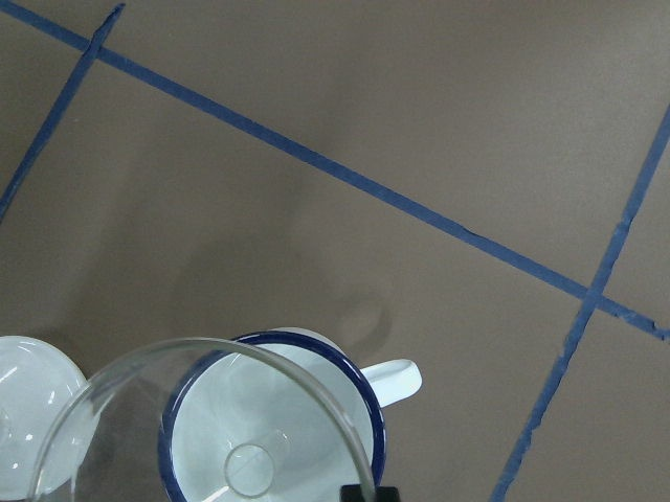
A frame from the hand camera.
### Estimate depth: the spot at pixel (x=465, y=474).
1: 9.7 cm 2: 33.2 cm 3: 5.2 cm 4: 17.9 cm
2

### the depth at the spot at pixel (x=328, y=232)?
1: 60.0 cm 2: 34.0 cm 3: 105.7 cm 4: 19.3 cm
2

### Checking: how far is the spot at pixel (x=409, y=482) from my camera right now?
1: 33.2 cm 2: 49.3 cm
1

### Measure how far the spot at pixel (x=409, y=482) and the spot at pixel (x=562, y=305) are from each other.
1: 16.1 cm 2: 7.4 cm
1

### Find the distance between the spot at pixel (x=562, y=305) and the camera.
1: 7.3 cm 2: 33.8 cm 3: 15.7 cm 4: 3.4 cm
2

